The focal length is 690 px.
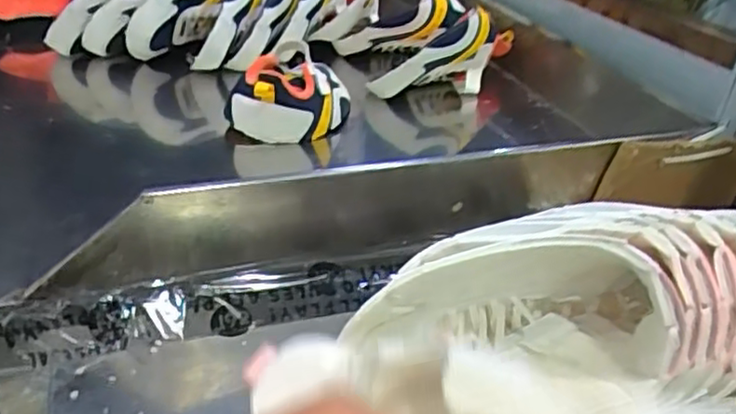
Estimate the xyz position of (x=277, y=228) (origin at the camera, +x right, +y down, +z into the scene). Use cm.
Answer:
(-8.2, 2.0, 62.0)

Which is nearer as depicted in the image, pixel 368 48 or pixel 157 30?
pixel 157 30

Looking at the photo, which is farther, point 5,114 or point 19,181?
point 5,114

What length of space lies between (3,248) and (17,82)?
599 mm

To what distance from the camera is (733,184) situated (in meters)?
0.803

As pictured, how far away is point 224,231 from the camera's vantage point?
590 millimetres

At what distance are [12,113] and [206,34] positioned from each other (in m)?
0.328

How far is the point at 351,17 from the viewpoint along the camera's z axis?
1235 millimetres

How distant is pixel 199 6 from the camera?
3.448ft

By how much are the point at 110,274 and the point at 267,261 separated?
0.133 metres

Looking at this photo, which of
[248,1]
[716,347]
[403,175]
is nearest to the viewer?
[716,347]

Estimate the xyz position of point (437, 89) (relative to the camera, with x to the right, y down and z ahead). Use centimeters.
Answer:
(11.1, -18.7, 110.5)

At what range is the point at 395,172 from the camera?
621 millimetres

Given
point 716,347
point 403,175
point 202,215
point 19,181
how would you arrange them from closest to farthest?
point 716,347
point 202,215
point 403,175
point 19,181

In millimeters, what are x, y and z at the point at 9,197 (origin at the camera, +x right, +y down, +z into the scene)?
(-371, -10, 715)

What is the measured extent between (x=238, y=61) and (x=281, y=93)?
0.947ft

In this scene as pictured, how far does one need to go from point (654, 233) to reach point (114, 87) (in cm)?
83.1

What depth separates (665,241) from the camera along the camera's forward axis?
1.586 feet

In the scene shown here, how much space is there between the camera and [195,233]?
22.71 inches

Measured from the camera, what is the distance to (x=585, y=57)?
3.755 ft

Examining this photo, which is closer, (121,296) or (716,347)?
(716,347)

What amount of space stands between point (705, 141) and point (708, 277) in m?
0.324

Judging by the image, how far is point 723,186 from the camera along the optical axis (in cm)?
79.9
